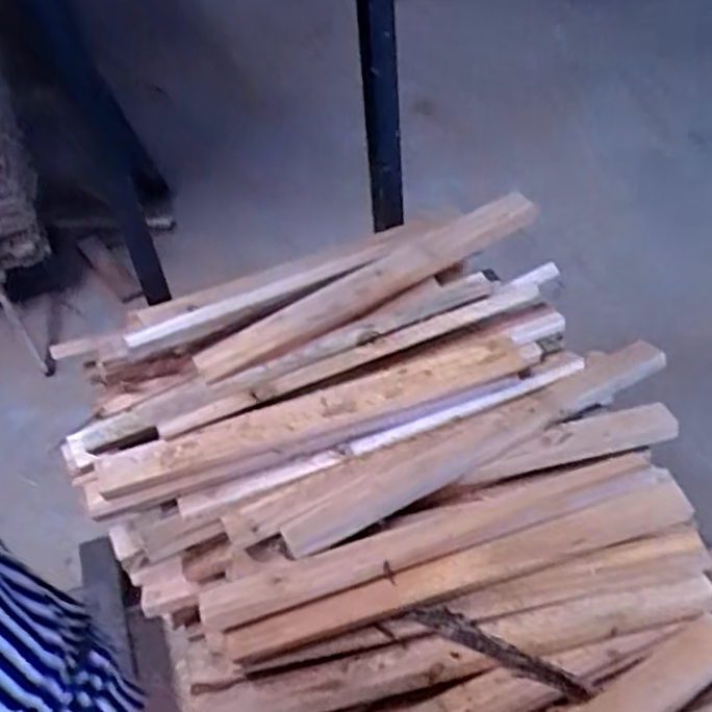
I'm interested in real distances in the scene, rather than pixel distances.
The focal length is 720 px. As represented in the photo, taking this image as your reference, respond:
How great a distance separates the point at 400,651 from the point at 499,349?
1.137 feet

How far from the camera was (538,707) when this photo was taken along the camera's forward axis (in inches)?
26.00

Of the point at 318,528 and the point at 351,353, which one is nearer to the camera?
the point at 318,528

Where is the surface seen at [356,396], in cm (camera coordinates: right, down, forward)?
(0.1, 4.5, 81.2)

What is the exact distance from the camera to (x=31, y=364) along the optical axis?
75.10 inches

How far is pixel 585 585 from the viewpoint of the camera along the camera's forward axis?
0.725m

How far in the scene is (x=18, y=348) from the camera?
1.917 metres

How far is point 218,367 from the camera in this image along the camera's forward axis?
0.877 m

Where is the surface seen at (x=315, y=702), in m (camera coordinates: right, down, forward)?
(-0.039, 0.338, 0.698)

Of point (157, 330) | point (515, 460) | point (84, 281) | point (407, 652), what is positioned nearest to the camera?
point (407, 652)

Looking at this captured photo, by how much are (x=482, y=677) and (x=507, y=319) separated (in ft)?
1.334

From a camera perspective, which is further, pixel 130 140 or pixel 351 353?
pixel 130 140

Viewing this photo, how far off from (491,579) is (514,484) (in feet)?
0.380

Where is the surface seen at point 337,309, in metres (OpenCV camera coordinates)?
(-0.023, -0.060, 0.921)

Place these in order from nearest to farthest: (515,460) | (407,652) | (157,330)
(407,652)
(515,460)
(157,330)

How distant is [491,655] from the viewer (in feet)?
2.248

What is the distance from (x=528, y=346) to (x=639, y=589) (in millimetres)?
309

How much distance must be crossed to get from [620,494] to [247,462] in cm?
40.0

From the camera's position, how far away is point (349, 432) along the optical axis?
80.8 centimetres

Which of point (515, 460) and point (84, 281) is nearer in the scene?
point (515, 460)

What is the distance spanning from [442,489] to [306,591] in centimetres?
19.2

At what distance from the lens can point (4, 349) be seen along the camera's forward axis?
1.922 metres

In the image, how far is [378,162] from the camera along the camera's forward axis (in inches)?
48.01
